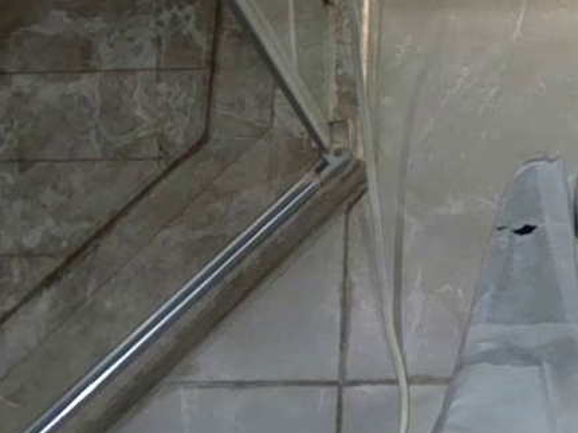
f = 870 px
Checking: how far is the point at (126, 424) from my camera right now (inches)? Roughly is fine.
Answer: 27 in.
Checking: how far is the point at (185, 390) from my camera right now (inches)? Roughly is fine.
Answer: 27 in.
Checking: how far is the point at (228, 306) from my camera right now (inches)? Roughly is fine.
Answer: 27 in.
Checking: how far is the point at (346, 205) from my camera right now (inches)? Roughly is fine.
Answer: 28 in.
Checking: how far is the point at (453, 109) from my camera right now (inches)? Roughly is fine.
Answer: 28 in.
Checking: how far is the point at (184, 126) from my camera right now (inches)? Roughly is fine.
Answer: 29 in.
